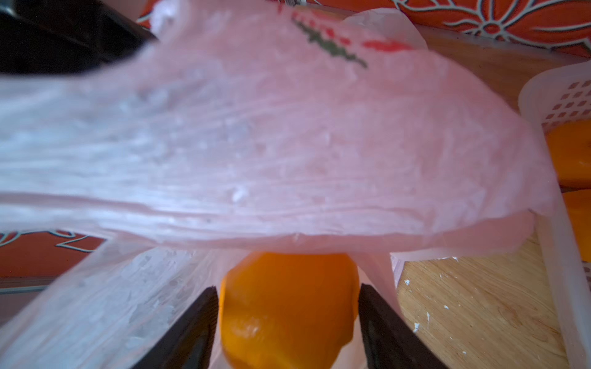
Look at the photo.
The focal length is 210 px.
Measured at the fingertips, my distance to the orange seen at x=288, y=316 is 14mm.
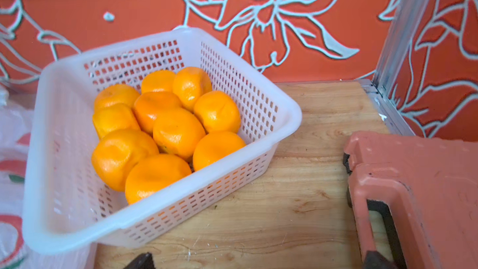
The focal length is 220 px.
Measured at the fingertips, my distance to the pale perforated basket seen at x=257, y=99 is 234mm.
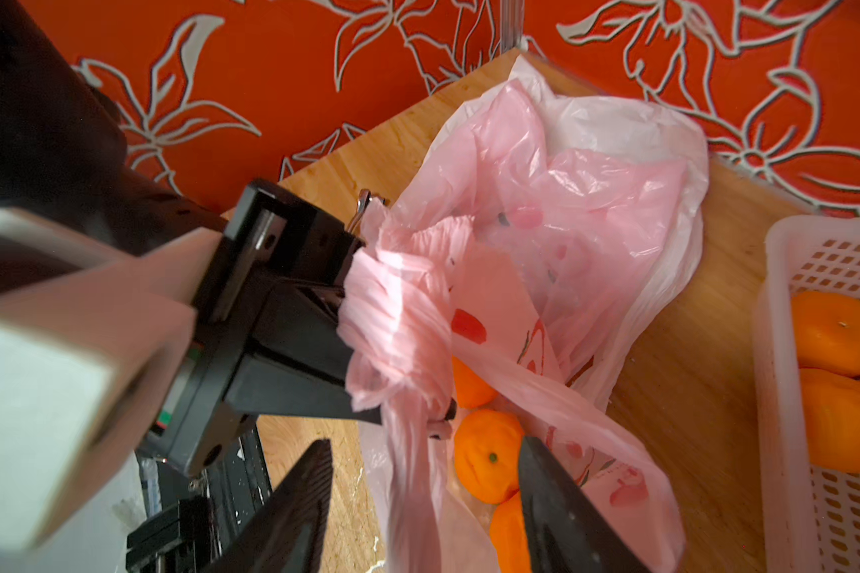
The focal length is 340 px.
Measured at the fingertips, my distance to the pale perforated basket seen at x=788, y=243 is 409mm.
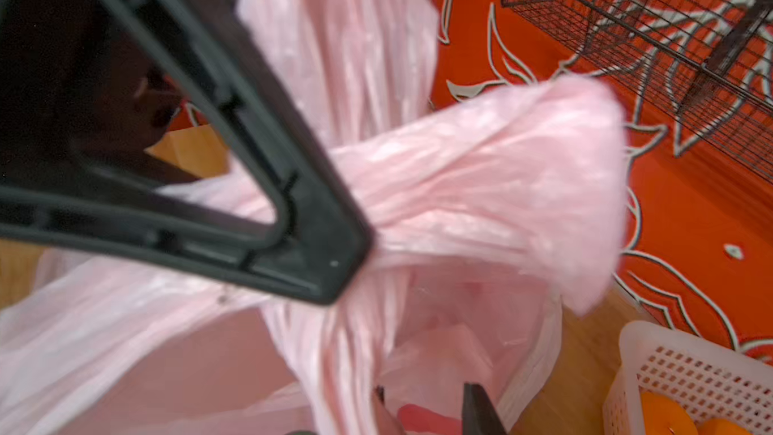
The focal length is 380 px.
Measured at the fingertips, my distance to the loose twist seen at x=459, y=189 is 59mm.
